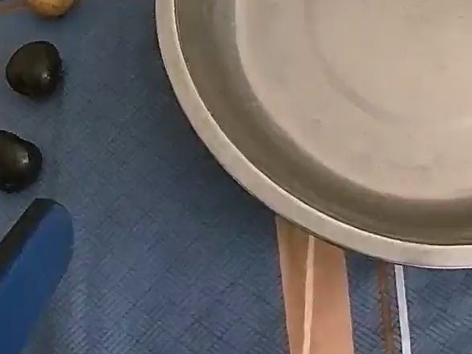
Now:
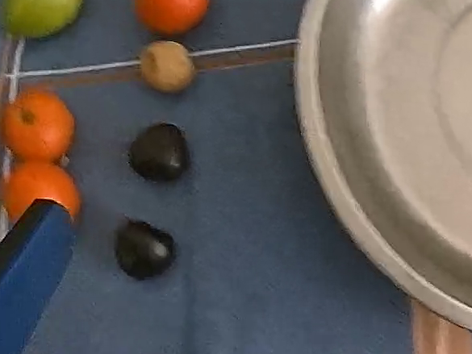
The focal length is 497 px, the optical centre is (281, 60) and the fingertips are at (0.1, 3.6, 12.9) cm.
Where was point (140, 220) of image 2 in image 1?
[7, 131]
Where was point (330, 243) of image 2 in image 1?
[191, 159]
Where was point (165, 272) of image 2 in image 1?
[31, 185]
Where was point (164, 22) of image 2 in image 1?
out of view
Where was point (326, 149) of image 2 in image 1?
[182, 65]
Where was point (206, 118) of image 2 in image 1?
[83, 40]
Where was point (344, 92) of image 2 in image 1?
[208, 14]
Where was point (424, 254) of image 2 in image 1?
[291, 172]
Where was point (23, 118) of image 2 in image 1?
out of view
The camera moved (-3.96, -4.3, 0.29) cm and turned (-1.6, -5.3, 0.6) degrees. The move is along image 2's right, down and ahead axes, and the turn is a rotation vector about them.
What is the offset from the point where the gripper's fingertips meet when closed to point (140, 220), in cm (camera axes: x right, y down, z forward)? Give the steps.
Match in image 1: (7, 131)
Lens distortion: large, but it mostly cancels out here
Without the rotation = (7, 131) rotated by (1.6, 5.3, -0.6) degrees = (66, 117)
Disparity in y = 117 - 220 = -103 px
Pixels from centre = 117 - 60 = 57 px
Depth = (focal length * move down - pixels from centre * move ahead) / disparity = (497 * (-4.3) - 57 * 0.29) / (-103) = (-2137.1 - 16.53) / (-103) = -2153.63 / (-103) = 20.9 cm
Right of the camera: about -6.4 cm
Down from the camera: about 7.2 cm
Offset = (right, down, depth) - fingertips = (-6.4, 7.2, 20.9) - (0.1, 3.6, 12.9) = (-6.5, 3.6, 8.0) cm
Between the fingers? no
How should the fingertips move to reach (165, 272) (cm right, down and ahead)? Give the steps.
Match in image 1: (31, 185)
Lens distortion: large, but it mostly cancels out here
Without the rotation = (31, 185) rotated by (1.6, 5.3, -0.6) degrees = (89, 168)
Disparity in y = 168 - 272 = -104 px
Pixels from centre = 168 - 60 = 108 px
Depth = (focal length * move down - pixels from centre * move ahead) / disparity = (497 * (-4.3) - 108 * 0.29) / (-104) = (-2137.1 - 31.32) / (-104) = -2168.42 / (-104) = 20.9 cm
Right of the camera: about -5.3 cm
Down from the camera: about 9.7 cm
Offset = (right, down, depth) - fingertips = (-5.3, 9.7, 20.9) - (0.1, 3.6, 12.9) = (-5.4, 6.1, 8.0) cm
Between the fingers? no
